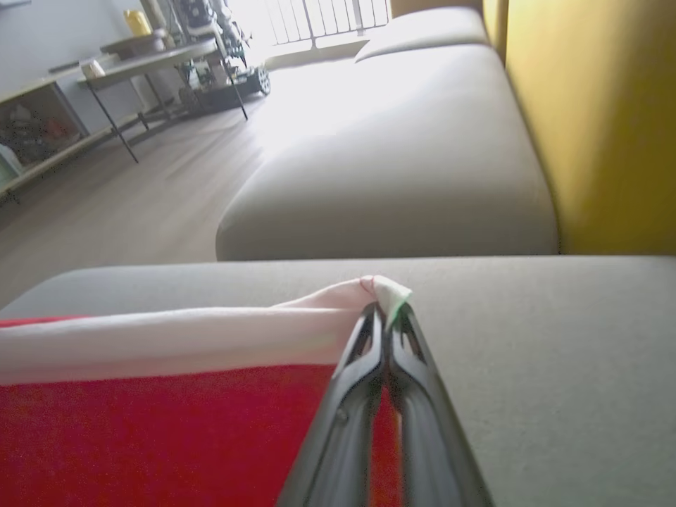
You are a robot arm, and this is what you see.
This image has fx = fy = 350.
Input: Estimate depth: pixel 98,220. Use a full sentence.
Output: Along the camera's viewing axis, pixel 98,220 is 174 centimetres out.
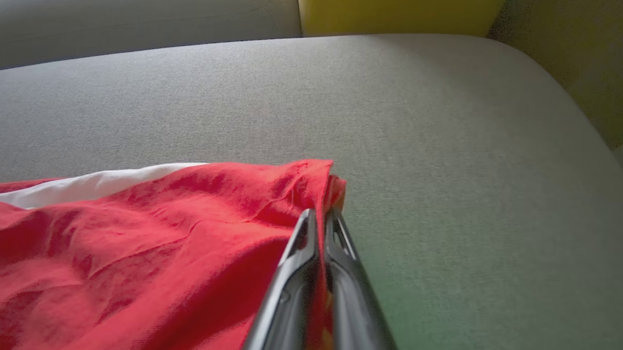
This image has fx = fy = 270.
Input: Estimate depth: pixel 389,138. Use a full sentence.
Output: Along the camera's viewing axis, pixel 389,138 is 24 centimetres out.
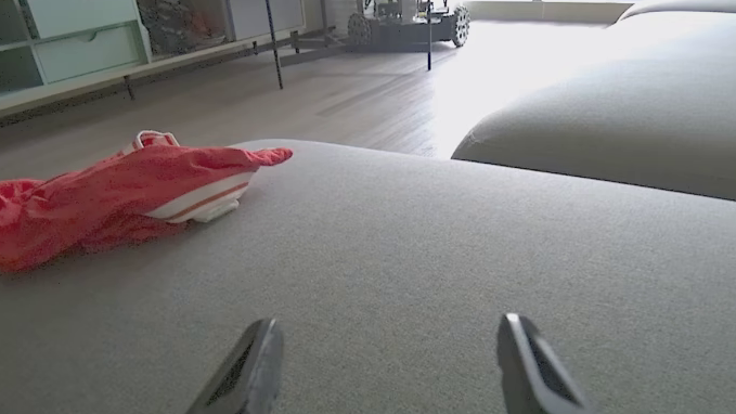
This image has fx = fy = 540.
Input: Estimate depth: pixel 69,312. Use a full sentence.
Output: Along the camera's viewing axis, pixel 69,312 is 35 centimetres out.
